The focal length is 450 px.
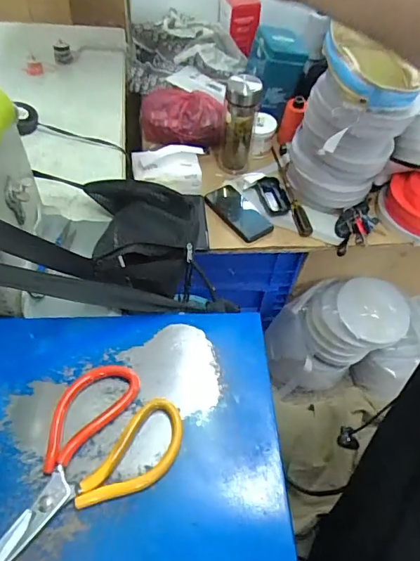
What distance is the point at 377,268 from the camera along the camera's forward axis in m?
1.141

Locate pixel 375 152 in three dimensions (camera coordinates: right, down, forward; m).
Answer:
(0.341, -0.263, 0.927)

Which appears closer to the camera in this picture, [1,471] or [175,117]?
[1,471]

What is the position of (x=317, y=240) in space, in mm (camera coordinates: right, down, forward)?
(227, -86, 955)

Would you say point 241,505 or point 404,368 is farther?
point 404,368

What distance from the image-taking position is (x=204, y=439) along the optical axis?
39.6cm

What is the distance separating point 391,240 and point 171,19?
32.53 inches

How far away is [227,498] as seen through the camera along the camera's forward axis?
37.8 cm

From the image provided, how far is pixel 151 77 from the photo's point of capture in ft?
3.997

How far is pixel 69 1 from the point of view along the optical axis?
893 mm

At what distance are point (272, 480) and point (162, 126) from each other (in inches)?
35.15

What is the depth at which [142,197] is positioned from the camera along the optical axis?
0.582m

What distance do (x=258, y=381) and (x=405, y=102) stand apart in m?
0.636

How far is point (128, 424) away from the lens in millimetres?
399

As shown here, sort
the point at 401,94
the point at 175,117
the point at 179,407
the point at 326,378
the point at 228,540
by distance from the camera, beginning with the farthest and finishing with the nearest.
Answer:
the point at 326,378, the point at 175,117, the point at 401,94, the point at 179,407, the point at 228,540

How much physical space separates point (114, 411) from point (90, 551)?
107 millimetres

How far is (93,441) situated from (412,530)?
0.253 meters

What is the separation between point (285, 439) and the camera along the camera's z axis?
553mm

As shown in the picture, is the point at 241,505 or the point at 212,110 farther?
the point at 212,110

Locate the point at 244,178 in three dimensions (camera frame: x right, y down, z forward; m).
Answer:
(0.078, -0.234, 1.030)

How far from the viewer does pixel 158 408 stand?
1.328 feet

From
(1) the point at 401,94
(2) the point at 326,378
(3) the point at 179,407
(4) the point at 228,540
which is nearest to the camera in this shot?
(4) the point at 228,540

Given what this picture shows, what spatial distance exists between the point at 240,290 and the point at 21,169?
0.666 m
